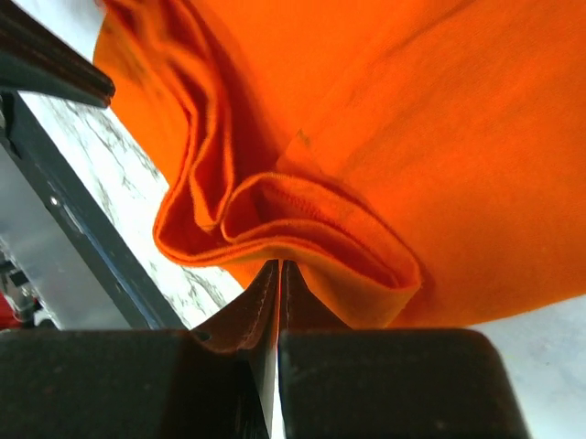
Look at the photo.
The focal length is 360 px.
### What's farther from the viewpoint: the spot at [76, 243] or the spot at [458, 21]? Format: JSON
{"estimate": "spot at [76, 243]"}

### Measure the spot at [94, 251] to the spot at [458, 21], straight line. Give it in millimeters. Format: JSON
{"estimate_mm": 378}

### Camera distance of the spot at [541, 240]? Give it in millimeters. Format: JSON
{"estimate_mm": 100}

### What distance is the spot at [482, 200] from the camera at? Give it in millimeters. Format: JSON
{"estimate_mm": 105}

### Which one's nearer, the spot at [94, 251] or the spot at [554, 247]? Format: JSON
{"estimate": "spot at [554, 247]"}

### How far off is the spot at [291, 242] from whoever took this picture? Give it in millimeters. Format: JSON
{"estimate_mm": 134}

